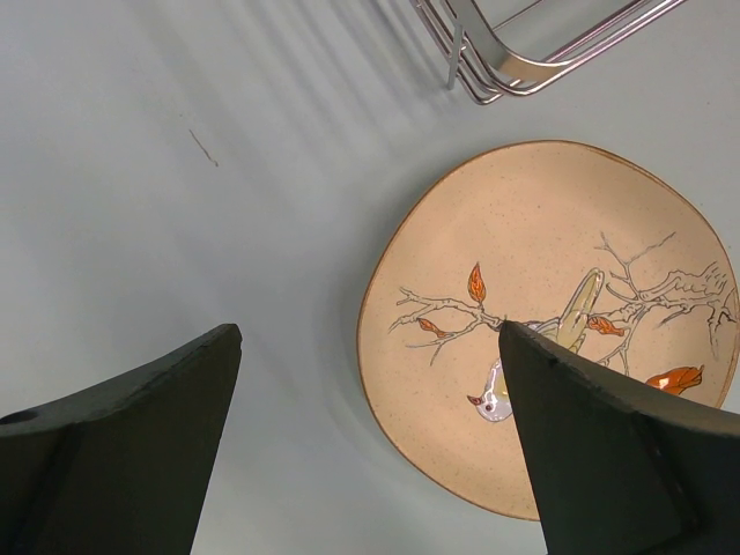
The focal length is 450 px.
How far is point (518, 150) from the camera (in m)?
0.232
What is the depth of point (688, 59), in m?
0.252
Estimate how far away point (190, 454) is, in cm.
11.4
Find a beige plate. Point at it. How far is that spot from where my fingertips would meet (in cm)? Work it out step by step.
Where the fingertips would meet: at (368, 335), depth: about 14.9 cm
Beige plate: at (553, 236), depth: about 25.1 cm
Forward = object depth - fingertip depth = 25.1 - 14.9 = 10.2 cm
Right of the fingertips: about 10.2 cm
Down from the fingertips: about -4.3 cm
Straight-line distance = sqrt(forward^2 + right^2 + down^2) = sqrt(10.2^2 + 10.2^2 + (-4.3)^2) = 15.1 cm
